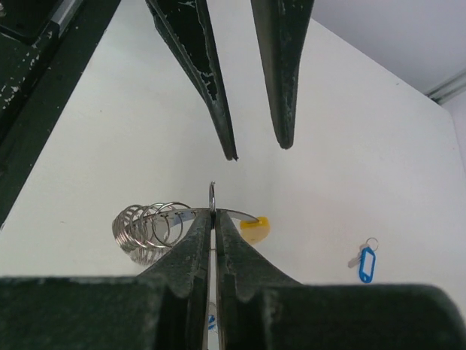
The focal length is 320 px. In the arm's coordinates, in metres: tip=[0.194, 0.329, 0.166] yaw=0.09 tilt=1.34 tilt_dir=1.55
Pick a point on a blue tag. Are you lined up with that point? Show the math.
Blue tag: pixel (367, 256)
Where the gripper would land if it went straight down: (133, 270)
Error right in the picture: about 0.303 m
Error up in the picture: about 0.039 m
Picture right, in the arm's axes = (cos(yaw), sin(yaw)) = (cos(0.09), sin(0.09)) = (0.996, 0.090)
Picture up, in the arm's axes = (-sin(yaw), cos(yaw)) = (-0.090, 0.996)
Move = error right * picture right + error up * picture up = 0.303 * (0.996, 0.090) + 0.039 * (-0.090, 0.996) = (0.298, 0.066) m
Target = tip + move = (0.194, 0.329) + (0.298, 0.066) = (0.492, 0.395) m
Distance to move = sqrt(0.298^2 + 0.066^2) = 0.305 m
Lined up (within 0.02 m)? 0.305 >= 0.02, so no
